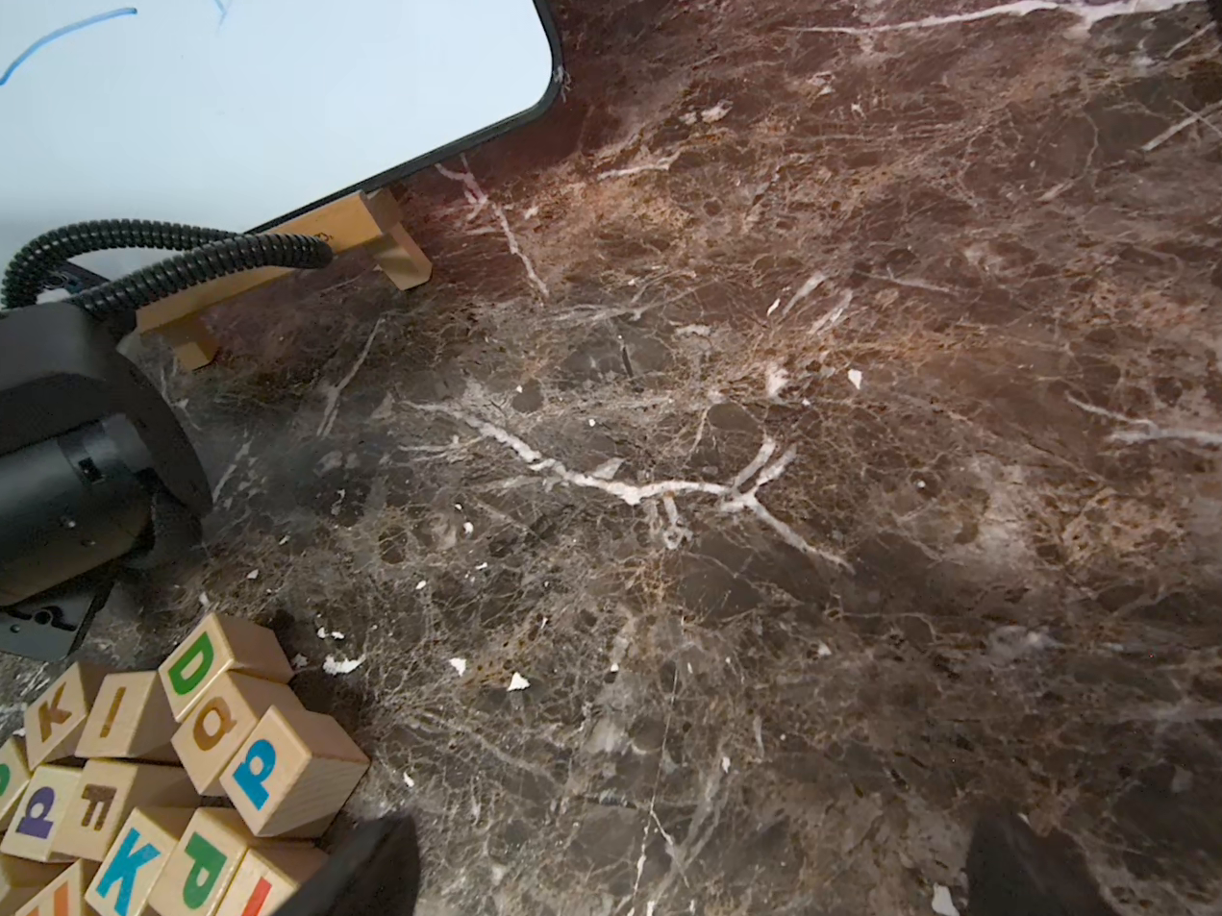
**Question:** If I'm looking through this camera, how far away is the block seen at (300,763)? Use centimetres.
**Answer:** The camera is 21.9 centimetres from the block seen at (300,763).

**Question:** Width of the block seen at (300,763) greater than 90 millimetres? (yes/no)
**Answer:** no

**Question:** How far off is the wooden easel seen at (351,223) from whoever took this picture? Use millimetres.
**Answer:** Looks like 311 millimetres.

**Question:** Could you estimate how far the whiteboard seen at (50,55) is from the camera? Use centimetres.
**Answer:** The camera is 28.9 centimetres from the whiteboard seen at (50,55).

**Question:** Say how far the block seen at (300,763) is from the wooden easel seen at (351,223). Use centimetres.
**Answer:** approx 22.6 centimetres

